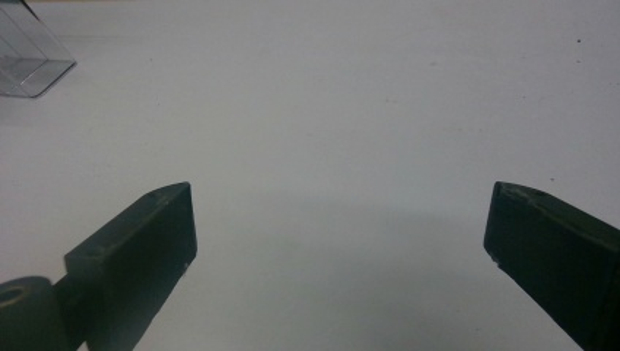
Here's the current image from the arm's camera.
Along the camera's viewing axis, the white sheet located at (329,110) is 23 centimeters out.
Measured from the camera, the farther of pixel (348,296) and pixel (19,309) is pixel (348,296).
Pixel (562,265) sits 7 centimeters from the camera.
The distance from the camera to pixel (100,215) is 20 centimeters.
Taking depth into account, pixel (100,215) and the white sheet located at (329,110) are 17 centimeters apart.
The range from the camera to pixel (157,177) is 21 centimeters.
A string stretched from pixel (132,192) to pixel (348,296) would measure 16 centimeters.
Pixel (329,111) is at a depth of 23 centimeters.
